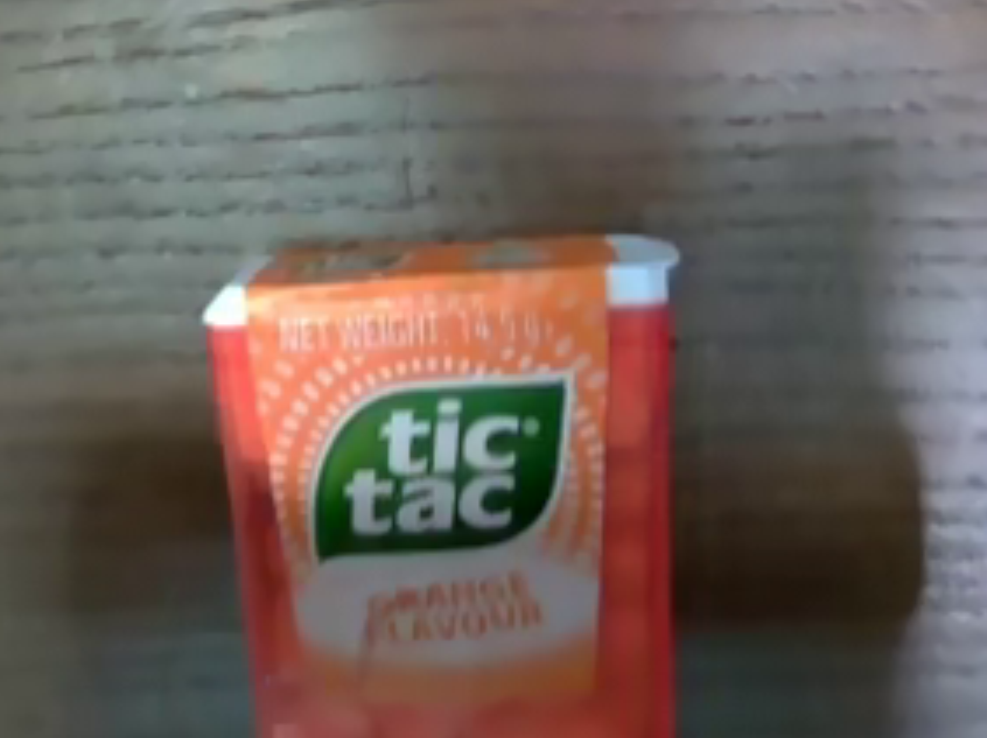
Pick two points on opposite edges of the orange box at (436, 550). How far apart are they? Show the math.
True span ≈ 3.6 cm
Endpoints: (239, 550), (666, 550)
Span in the image = 666 - 239 = 427 px
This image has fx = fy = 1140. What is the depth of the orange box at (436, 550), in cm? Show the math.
Distance from the camera = focal length * true span / span in the image = 1140 * 3.6 / 427 = 9.6 cm
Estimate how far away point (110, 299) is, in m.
0.106
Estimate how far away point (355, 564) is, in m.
0.094
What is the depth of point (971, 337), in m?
0.104
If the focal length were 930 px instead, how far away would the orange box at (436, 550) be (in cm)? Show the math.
Distance from the camera = focal length * true span / span in the image = 930 * 3.6 / 427 = 7.8 cm
